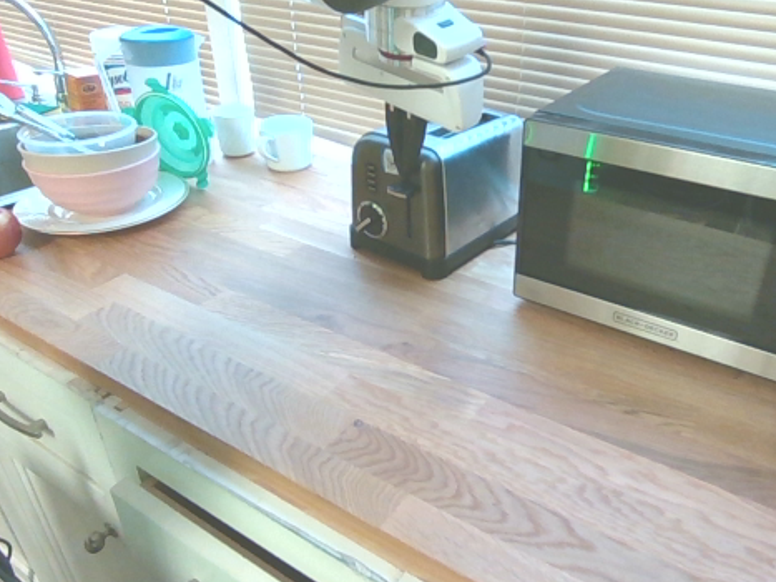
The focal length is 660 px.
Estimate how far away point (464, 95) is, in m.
0.68
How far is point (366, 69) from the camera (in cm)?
76.5
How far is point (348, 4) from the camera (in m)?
0.59
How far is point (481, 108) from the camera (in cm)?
71.1
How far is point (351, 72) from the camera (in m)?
0.79
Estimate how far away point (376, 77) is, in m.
0.76
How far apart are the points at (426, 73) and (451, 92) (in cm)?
4.0
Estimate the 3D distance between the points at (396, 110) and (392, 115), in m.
0.01
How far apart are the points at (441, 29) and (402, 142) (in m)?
0.17
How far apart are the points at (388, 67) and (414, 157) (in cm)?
11.3
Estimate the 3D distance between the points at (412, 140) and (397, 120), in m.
0.03
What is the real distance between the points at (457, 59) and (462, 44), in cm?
1.5
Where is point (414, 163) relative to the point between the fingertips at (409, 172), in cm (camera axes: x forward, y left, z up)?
-1.8, -0.7, 0.8
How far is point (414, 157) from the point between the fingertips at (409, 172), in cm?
3.2
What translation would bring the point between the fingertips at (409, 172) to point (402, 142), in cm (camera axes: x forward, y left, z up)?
-3.6, 0.6, 3.1
